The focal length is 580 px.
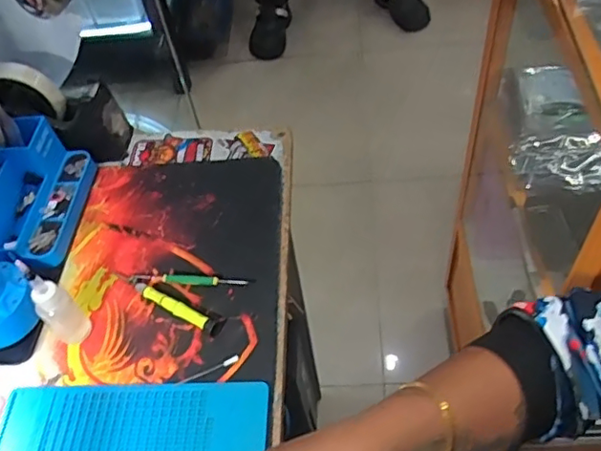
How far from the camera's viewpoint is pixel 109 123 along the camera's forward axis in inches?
26.11

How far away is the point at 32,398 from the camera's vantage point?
50.8 centimetres

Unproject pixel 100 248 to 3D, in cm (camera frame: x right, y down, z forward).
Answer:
(-20.5, 2.5, 60.3)

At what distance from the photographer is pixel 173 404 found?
49.0 cm

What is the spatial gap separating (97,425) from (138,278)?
147 millimetres

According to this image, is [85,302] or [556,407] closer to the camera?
[556,407]

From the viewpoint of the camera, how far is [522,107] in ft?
2.58

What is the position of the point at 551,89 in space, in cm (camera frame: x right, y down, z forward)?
(33.9, -18.2, 78.8)

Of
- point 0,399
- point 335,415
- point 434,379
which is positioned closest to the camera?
point 434,379

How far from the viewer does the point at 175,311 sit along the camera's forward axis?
54.6 cm

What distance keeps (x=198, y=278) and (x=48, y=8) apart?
0.32 meters

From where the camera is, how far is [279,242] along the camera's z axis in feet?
1.95

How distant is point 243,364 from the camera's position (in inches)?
19.94

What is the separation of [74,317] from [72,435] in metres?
0.11

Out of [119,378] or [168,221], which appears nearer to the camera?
[119,378]

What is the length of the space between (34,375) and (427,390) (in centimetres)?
36.2

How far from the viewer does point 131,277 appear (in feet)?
1.90

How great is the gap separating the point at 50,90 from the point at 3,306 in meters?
0.26

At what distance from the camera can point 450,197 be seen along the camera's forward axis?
5.415ft

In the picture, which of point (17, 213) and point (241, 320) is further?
point (17, 213)

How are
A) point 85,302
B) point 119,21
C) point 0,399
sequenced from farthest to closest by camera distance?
point 119,21
point 85,302
point 0,399

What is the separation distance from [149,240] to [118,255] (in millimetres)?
34

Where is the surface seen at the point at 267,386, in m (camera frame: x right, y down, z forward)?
(-0.029, 0.139, 0.489)
